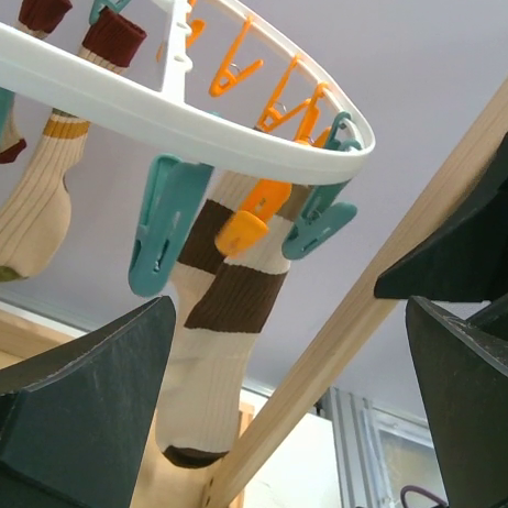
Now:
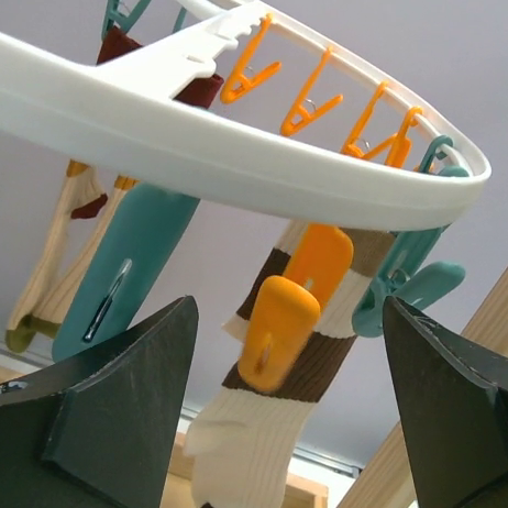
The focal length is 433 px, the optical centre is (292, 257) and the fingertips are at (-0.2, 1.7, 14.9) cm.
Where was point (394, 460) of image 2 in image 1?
[298, 379]
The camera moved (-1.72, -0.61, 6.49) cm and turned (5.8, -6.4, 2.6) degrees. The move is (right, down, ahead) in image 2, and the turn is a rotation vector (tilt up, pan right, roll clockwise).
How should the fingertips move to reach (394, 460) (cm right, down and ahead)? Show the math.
Match in image 1: (298, 379)
Lens distortion: small
Without the rotation = (298, 379) rotated by (-5.8, 6.4, -2.6) degrees = (355, 428)
Parallax in x = 355 - 394 = -39 px
Pixels from centre = 355 - 292 = 63 px
Depth = (focal length × move right - pixels from centre × move ahead) / parallax = (433 × (-1.72) - 63 × 6.49) / (-39) = (-744.76 - 408.87) / (-39) = -1153.63 / (-39) = 29.6 cm
Right of the camera = (x - centre x) × depth / focal length = (394 - 292) × 29.6 / 433 = 7.0 cm
Down from the camera = (y - centre y) × depth / focal length = (460 - 257) × 29.6 / 433 = 13.9 cm
From the fingertips = (right, down, depth) - fingertips = (7.0, 13.9, 29.6) - (-0.2, 1.7, 14.9) = (7.2, 12.2, 14.7) cm
Is that point where the fingertips would close? no
